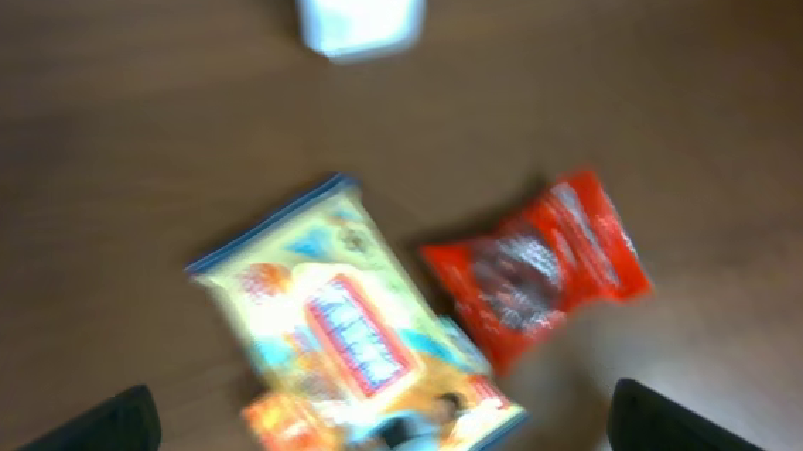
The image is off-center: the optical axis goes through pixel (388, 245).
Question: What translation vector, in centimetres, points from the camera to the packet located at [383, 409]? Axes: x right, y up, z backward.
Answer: [-0.3, -10.8, -30.4]

